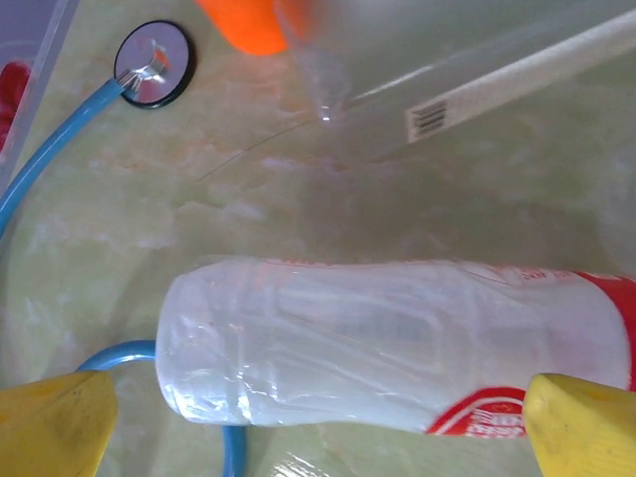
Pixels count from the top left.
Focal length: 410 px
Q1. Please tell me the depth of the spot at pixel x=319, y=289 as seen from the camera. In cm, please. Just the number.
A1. 12.3

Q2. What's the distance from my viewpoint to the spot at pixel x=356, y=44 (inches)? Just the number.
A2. 5.2

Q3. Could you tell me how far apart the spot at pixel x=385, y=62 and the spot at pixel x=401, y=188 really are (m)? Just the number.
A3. 0.059

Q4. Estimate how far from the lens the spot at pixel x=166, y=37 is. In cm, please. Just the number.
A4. 20.1

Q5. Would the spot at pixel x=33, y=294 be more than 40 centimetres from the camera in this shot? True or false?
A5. False.

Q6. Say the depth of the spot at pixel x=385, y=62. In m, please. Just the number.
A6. 0.124

